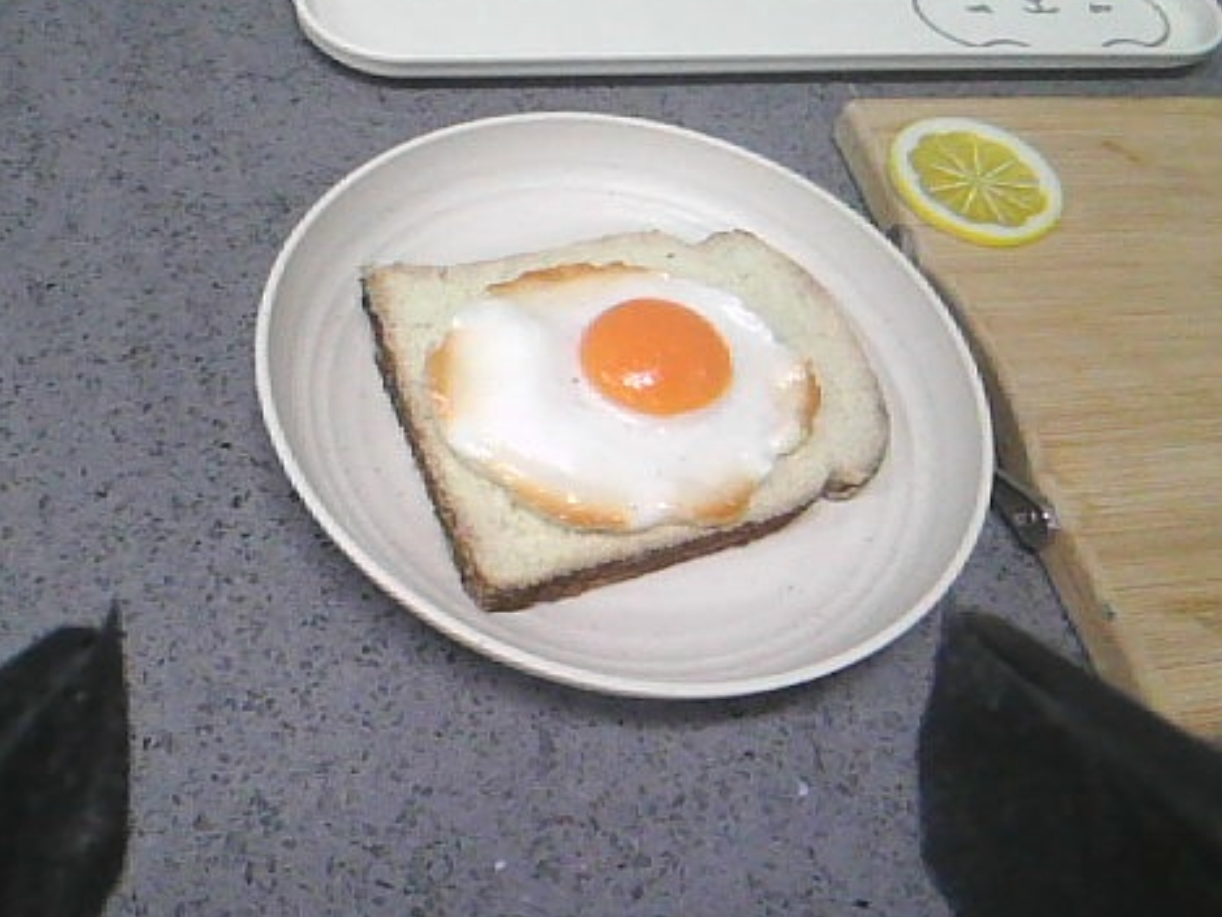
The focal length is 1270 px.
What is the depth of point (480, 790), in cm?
28.9
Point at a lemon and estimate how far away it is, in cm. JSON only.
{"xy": [967, 175], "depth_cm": 42.8}
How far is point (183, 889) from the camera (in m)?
0.266
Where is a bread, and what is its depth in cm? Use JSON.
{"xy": [522, 558], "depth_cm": 30.8}
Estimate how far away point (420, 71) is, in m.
0.434
